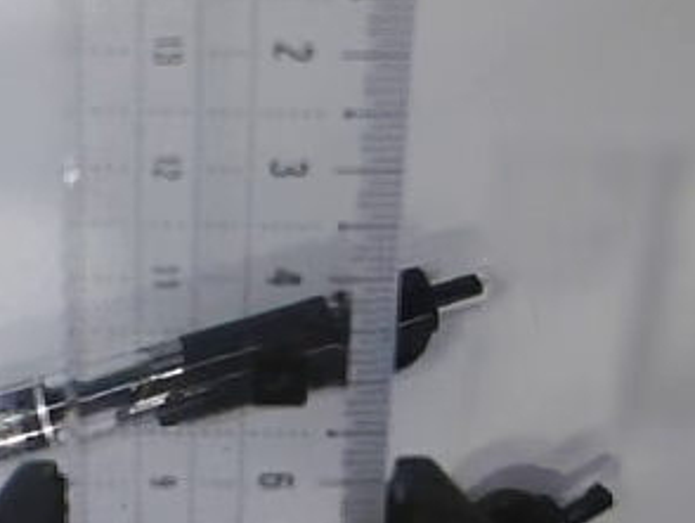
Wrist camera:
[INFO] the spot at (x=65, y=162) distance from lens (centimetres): 18.9
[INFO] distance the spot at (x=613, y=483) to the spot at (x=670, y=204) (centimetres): 5.0
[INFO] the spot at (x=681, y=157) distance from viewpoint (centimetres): 20.9
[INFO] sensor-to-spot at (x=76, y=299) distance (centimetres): 19.0
